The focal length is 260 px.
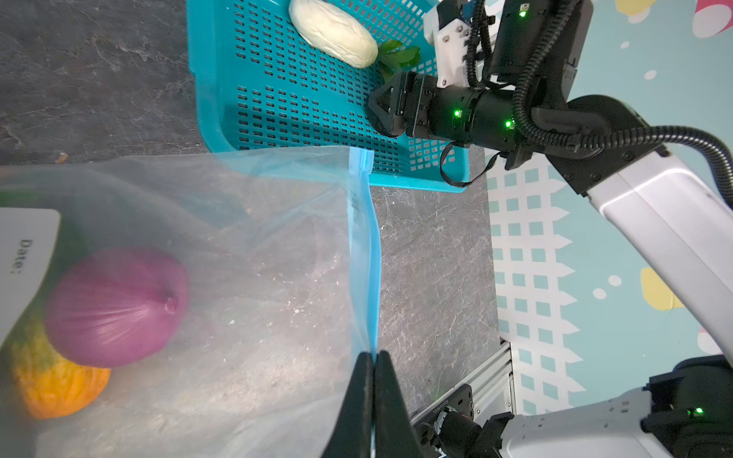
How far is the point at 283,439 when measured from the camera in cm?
29.3

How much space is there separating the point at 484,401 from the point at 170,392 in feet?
1.950

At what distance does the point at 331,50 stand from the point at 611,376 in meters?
0.769

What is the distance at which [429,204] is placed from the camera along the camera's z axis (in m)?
0.497

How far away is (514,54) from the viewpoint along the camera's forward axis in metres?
0.224

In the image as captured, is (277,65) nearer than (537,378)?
Yes

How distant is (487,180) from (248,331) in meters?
0.614

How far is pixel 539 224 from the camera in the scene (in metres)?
0.613

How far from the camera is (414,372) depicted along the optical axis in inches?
17.18

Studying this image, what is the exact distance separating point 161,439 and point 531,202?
733 millimetres

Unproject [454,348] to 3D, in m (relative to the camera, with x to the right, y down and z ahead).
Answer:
(0.166, 0.239, 0.516)

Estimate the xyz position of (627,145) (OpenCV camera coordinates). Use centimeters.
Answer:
(18.9, -5.2, 18.9)

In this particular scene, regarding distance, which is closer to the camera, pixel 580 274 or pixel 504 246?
pixel 580 274

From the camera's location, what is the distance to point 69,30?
0.684ft

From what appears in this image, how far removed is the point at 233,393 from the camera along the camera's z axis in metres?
0.265

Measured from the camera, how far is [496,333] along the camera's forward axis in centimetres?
63.3

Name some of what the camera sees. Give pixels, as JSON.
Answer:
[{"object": "zipper", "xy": [365, 245]}, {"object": "white rectangular label", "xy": [24, 254]}]

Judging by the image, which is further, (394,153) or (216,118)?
(394,153)
